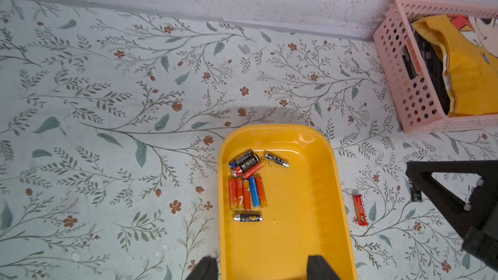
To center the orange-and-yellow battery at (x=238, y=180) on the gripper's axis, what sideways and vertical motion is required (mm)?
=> left by 45 millimeters; down by 78 millimeters
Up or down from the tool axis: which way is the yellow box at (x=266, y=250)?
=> down
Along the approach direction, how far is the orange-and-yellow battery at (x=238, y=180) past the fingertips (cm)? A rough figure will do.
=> about 19 centimeters
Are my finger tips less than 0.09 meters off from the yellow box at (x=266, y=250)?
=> no
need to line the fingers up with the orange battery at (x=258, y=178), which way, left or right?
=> left
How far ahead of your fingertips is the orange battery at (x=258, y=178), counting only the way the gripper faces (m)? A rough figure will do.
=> about 0.20 meters
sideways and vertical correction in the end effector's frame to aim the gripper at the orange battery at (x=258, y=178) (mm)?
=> left by 16 millimeters; down by 80 millimeters
